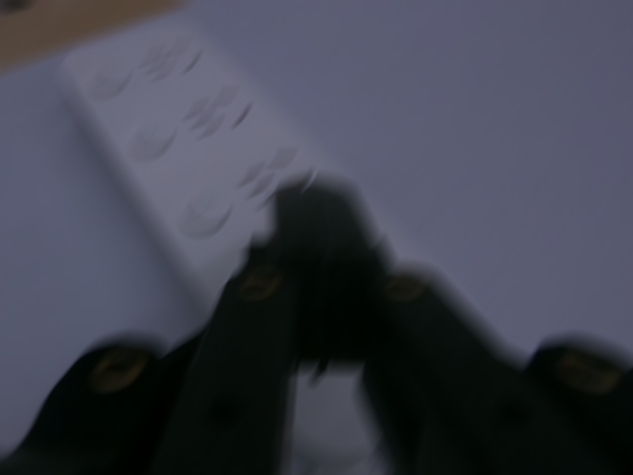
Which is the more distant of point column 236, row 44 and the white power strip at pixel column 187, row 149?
Point column 236, row 44, by depth.
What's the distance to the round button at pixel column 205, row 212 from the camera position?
Roughly 5.6 in from the viewpoint.
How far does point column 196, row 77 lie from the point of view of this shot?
Approximately 7.2 in.
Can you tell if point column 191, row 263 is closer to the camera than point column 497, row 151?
Yes.
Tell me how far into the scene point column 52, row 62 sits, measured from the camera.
Roughly 9.0 in.
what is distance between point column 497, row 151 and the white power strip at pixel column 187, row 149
It comes to 6.1 in.
